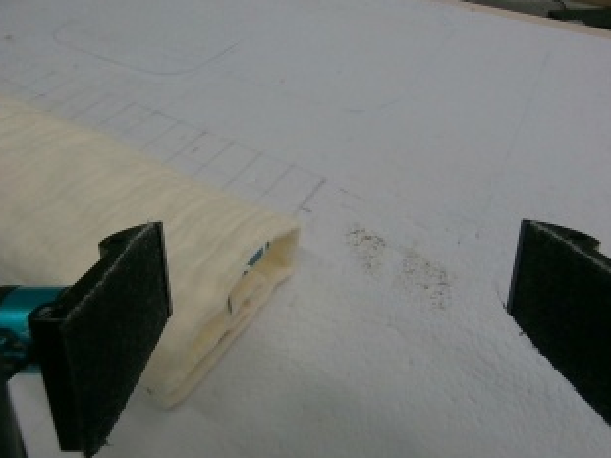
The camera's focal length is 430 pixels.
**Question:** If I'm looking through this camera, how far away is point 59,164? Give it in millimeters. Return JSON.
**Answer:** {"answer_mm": 176}

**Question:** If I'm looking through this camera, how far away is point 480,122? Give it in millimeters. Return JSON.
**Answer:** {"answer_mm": 252}

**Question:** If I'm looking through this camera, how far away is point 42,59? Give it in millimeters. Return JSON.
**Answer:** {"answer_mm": 299}

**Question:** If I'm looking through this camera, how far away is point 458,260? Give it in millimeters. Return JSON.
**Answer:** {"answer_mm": 182}

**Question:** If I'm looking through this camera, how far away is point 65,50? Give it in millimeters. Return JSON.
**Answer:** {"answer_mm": 311}

